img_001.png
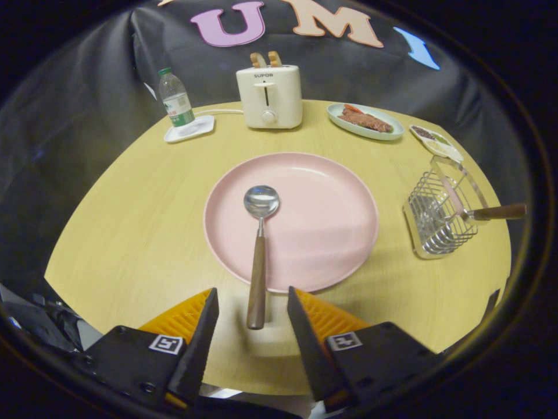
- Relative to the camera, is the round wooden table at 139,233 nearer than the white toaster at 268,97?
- yes
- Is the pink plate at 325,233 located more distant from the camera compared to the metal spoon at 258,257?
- yes
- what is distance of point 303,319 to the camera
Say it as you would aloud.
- ten centimetres
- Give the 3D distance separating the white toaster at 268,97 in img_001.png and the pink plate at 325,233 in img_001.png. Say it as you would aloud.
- thirty-one centimetres
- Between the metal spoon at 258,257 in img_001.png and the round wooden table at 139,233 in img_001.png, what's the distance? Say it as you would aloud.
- nineteen centimetres
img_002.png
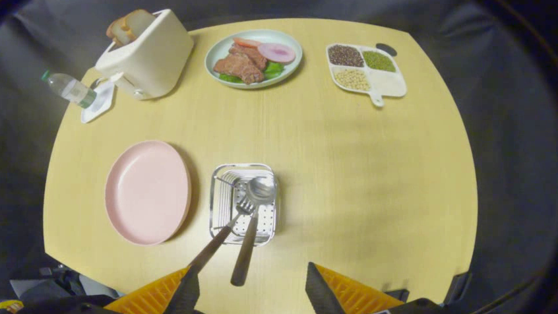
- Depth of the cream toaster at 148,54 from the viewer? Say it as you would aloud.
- thirty-one centimetres
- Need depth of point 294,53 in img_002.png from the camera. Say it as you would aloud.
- forty-two centimetres
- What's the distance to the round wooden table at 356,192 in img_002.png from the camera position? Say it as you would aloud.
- thirty-four centimetres
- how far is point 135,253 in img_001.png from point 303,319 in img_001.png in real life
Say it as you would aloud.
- twenty-four centimetres
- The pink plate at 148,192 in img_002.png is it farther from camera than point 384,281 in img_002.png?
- yes
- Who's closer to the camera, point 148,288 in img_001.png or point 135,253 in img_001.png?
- point 148,288 in img_001.png
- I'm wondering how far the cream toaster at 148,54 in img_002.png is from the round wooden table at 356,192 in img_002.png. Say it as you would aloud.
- forty-seven centimetres
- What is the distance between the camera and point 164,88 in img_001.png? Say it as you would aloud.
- twenty-nine centimetres
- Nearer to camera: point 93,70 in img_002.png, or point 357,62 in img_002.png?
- point 357,62 in img_002.png
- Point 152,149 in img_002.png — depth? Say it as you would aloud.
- thirty-seven centimetres
